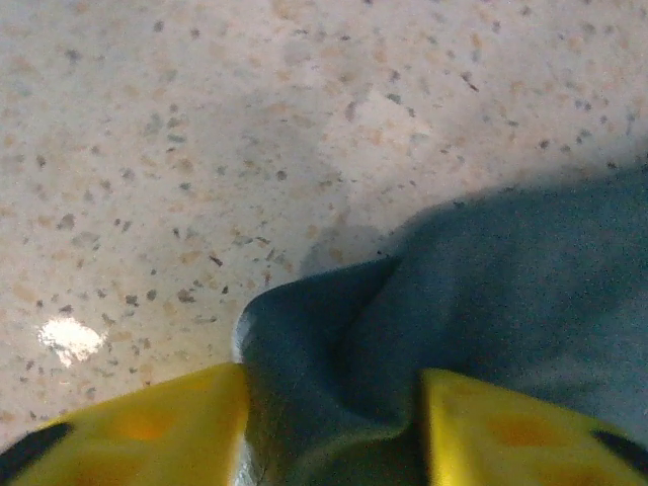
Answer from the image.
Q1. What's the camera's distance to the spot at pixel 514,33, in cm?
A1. Around 9.0 cm.

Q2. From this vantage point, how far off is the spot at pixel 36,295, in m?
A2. Around 0.088 m.

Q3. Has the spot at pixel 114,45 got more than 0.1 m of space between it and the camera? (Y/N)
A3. N.

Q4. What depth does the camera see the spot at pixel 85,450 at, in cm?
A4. Around 5.9 cm.

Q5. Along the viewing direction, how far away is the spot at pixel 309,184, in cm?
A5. Around 9.2 cm.

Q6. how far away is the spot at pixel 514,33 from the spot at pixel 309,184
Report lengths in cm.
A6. Around 5.9 cm.

